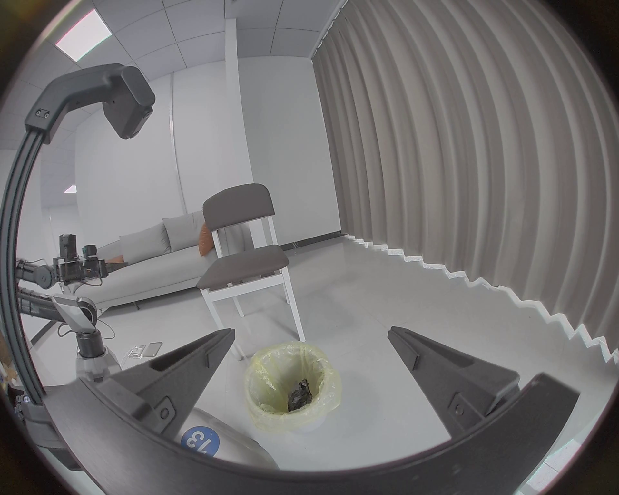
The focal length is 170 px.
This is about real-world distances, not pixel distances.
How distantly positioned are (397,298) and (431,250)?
516mm

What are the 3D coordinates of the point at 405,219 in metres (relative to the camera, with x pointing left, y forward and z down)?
(-0.795, 1.241, -0.237)

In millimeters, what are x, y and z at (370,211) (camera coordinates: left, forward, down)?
(-653, 1664, -380)

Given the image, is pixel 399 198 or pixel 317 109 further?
pixel 317 109

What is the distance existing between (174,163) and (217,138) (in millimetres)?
649

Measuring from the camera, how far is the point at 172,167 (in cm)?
167.0

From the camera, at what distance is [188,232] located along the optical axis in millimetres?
1637

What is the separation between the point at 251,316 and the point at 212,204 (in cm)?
73.0

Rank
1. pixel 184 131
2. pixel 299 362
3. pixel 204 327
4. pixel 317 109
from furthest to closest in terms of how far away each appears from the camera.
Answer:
pixel 317 109 → pixel 184 131 → pixel 204 327 → pixel 299 362

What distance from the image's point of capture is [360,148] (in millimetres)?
1564

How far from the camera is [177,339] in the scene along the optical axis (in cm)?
83.7

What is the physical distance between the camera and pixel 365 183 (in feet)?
5.529

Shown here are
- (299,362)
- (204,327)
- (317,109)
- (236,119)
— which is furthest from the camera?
(317,109)

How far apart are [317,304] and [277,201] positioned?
1494mm

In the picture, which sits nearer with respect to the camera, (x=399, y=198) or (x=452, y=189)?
(x=452, y=189)

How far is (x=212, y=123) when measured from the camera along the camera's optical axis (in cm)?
165.0

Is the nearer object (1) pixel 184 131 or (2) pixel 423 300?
(2) pixel 423 300

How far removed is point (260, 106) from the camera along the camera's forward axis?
67.58 inches

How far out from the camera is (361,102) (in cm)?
126.3

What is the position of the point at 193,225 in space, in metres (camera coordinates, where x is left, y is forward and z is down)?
(1.297, 1.655, -0.258)

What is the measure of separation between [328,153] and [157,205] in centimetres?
243.1

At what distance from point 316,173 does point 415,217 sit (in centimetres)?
143.5

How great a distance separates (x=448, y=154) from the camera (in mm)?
739
